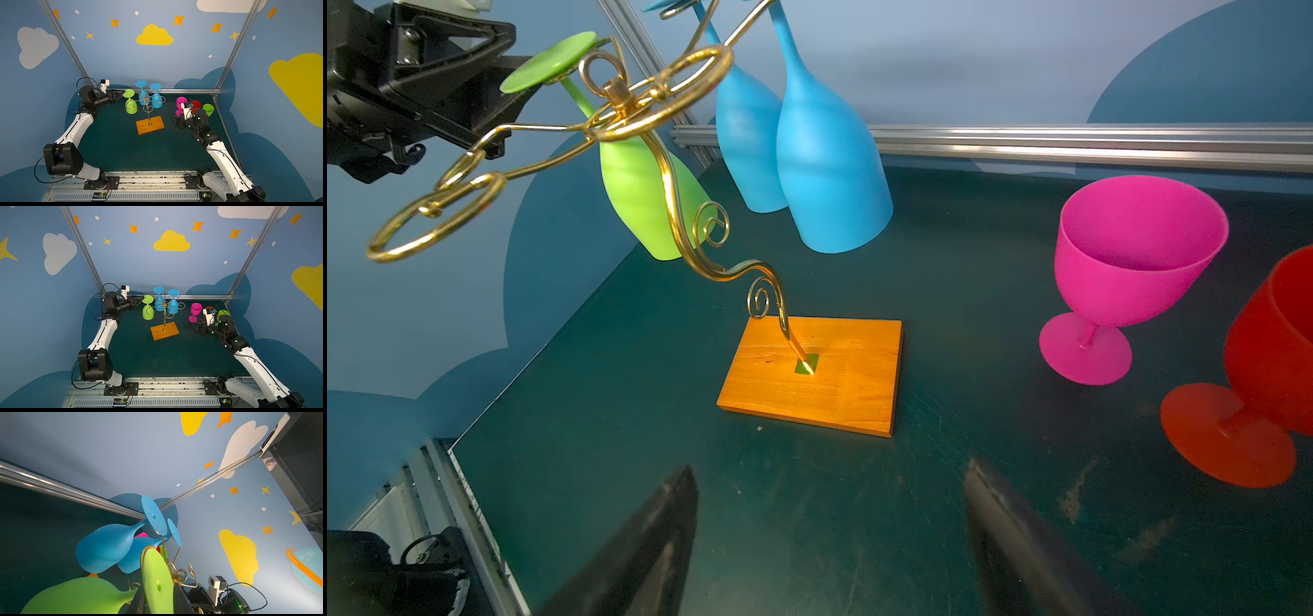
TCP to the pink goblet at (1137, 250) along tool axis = 188mm.
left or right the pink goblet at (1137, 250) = Right.
